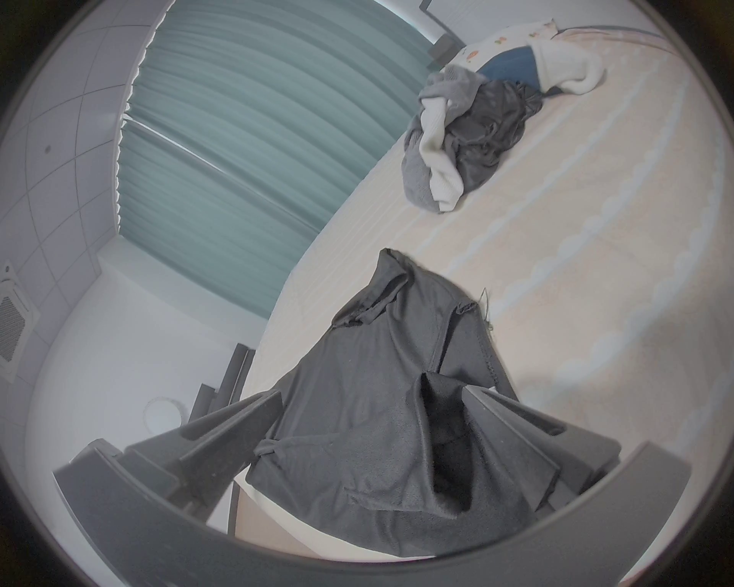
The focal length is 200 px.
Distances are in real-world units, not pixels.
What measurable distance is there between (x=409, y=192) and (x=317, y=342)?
335 mm

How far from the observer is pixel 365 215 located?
605 millimetres

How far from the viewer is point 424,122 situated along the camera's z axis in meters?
0.235

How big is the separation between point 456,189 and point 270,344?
0.910m

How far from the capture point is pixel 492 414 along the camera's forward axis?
6.1 cm

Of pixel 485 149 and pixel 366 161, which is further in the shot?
pixel 366 161

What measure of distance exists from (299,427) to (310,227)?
5.495 feet

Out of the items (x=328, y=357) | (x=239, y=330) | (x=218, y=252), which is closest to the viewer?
(x=328, y=357)

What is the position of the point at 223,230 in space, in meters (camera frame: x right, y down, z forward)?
(-1.442, -0.634, 1.683)

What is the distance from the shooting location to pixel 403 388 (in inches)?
7.18

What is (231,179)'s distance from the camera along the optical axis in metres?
1.351

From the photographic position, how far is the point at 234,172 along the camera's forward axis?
131.9 cm

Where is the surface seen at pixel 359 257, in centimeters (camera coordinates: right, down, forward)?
(-1.6, -8.5, 45.9)

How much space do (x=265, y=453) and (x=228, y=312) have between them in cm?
254.7

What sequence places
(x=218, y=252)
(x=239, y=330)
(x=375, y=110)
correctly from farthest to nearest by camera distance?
(x=239, y=330) → (x=218, y=252) → (x=375, y=110)

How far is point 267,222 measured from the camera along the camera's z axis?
5.453 feet

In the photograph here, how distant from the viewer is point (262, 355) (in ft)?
2.936

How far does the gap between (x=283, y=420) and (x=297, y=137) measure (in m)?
1.675

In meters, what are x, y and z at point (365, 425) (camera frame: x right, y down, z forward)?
(0.000, 0.141, 0.188)

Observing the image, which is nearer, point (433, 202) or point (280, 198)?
point (433, 202)

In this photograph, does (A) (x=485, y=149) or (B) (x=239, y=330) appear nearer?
(A) (x=485, y=149)

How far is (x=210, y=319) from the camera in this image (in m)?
2.106

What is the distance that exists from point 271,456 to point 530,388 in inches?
18.08
